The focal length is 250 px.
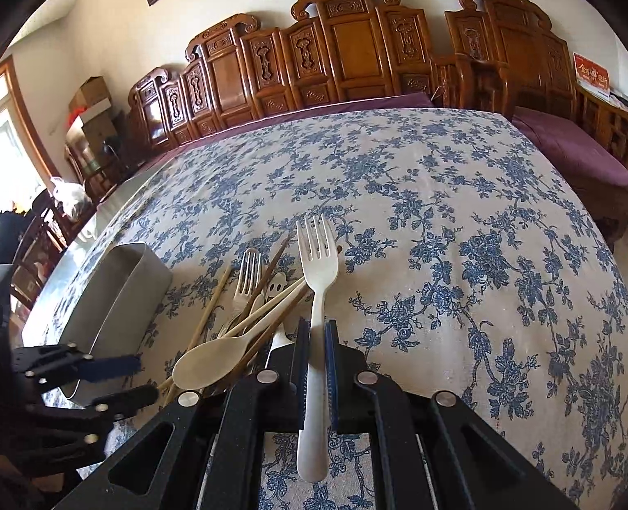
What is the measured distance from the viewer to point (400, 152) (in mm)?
342

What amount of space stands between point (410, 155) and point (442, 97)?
0.70 metres

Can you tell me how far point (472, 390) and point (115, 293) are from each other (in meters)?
0.43

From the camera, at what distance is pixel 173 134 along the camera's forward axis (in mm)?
1401

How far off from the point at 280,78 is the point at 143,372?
1327 millimetres

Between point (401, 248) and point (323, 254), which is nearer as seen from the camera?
point (323, 254)

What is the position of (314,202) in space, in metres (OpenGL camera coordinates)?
(0.001, 0.063, -0.300)

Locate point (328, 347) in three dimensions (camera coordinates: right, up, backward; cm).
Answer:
(0.6, -3.8, -9.9)

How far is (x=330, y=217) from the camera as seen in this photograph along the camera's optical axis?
0.27 m

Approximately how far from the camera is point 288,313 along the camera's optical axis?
19.3cm

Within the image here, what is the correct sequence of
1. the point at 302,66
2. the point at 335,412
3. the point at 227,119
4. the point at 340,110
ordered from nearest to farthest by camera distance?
the point at 335,412, the point at 340,110, the point at 302,66, the point at 227,119

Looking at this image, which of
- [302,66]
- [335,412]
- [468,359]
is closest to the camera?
[335,412]

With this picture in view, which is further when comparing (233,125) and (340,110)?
(233,125)

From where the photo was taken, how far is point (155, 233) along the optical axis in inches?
14.89

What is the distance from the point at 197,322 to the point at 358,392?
19.6 cm

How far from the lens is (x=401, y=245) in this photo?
222 mm

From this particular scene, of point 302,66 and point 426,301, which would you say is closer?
point 426,301

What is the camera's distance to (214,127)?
1302 mm

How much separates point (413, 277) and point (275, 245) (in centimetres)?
14.4

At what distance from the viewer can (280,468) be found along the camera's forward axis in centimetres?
11.9

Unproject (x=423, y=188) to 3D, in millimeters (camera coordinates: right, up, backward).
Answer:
(128, 79, -271)

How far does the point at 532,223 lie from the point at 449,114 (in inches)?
14.31

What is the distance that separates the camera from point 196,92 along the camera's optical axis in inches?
46.75
